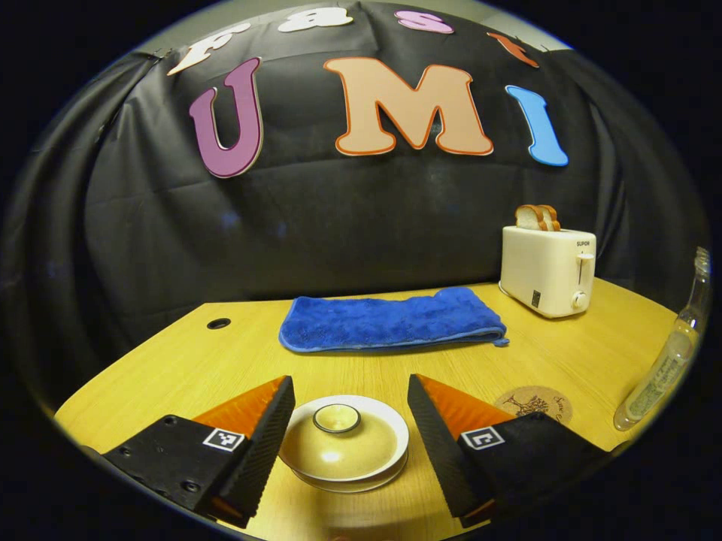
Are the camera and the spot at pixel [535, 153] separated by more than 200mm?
Yes.
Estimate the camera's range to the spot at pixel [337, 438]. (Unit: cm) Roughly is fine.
10cm.
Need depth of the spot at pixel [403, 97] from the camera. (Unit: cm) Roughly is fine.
38cm.
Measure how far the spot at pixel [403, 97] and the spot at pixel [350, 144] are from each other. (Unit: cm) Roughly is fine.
19cm.
